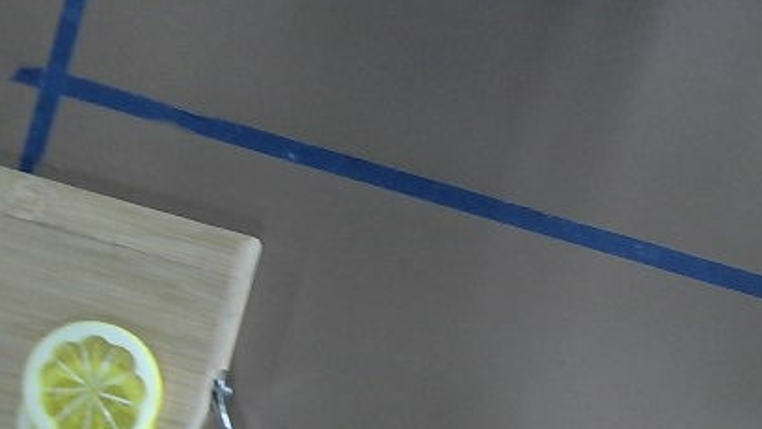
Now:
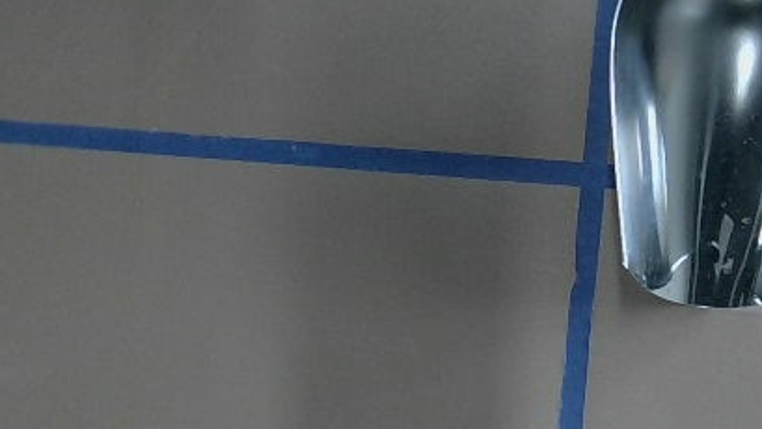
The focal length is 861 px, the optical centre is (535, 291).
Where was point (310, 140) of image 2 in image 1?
[652, 242]
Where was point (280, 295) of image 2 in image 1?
[595, 375]
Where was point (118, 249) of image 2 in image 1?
[450, 302]
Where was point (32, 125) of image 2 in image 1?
[389, 170]
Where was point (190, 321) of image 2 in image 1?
[506, 382]
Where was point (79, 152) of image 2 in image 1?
[430, 204]
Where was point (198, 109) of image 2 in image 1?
[554, 190]
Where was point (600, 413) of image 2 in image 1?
out of view
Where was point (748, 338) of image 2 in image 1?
out of view
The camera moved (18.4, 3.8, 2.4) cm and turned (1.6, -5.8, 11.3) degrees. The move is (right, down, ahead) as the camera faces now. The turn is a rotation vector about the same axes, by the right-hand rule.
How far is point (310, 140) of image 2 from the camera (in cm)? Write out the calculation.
Match in image 1: (652, 242)
Lens distortion: small
Without the rotation = (652, 242) rotated by (-1.6, 5.8, -11.3) degrees = (732, 234)
Disparity in x = 732 - 310 = 422 px
Pixels from centre = 732 - 535 = 197 px
Depth = (focal length * move right - pixels from centre * move ahead) / disparity = (861 * 18.4 - 197 * 2.4) / 422 = (15842.4 - 472.8) / 422 = 15369.6 / 422 = 36.4 cm
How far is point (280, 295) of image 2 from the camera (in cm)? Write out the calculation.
Match in image 1: (595, 375)
Lens distortion: small
Without the rotation = (595, 375) rotated by (-1.6, 5.8, -11.3) degrees = (701, 378)
Disparity in x = 701 - 280 = 421 px
Pixels from centre = 701 - 535 = 166 px
Depth = (focal length * move right - pixels from centre * move ahead) / disparity = (861 * 18.4 - 166 * 2.4) / 421 = (15842.4 - 398.4) / 421 = 15444 / 421 = 36.7 cm
